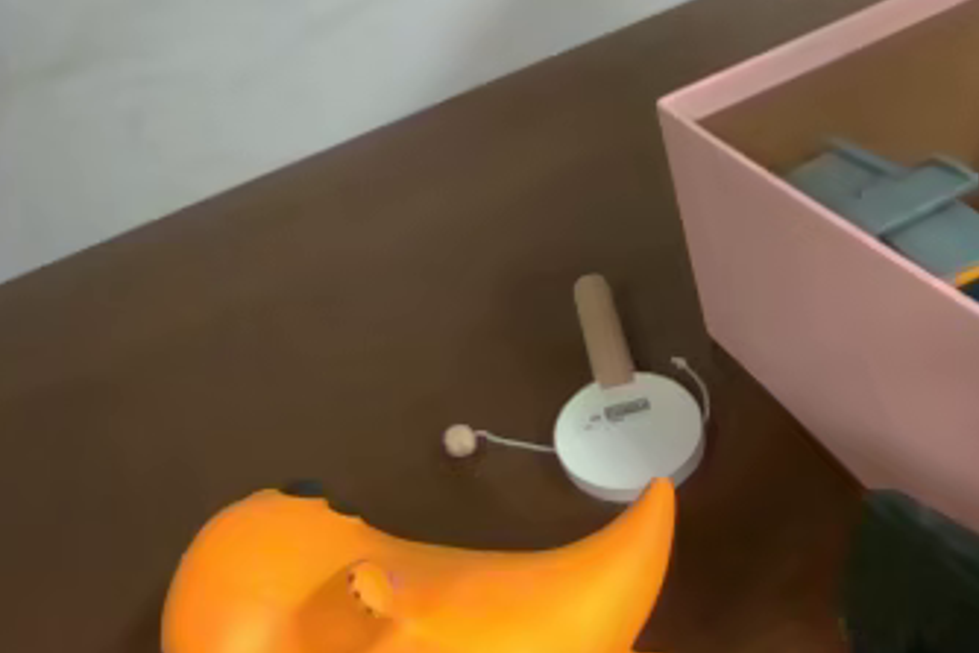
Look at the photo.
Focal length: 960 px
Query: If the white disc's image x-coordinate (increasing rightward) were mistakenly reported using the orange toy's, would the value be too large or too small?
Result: too small
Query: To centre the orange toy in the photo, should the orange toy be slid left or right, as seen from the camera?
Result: right
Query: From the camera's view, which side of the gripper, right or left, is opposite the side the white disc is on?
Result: left
